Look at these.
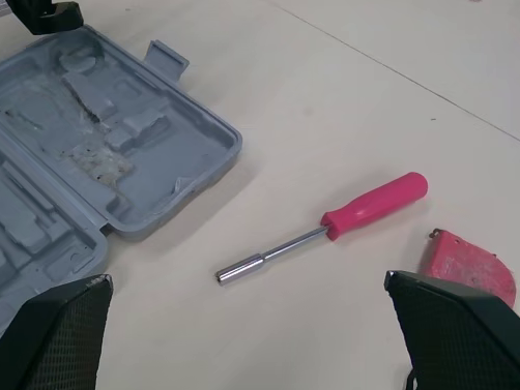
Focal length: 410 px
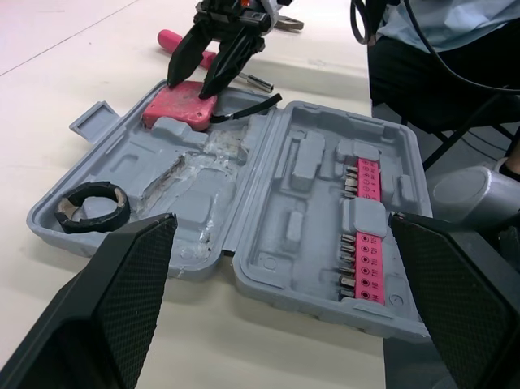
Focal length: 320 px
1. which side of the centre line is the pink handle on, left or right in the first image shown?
right
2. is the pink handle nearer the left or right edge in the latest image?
left
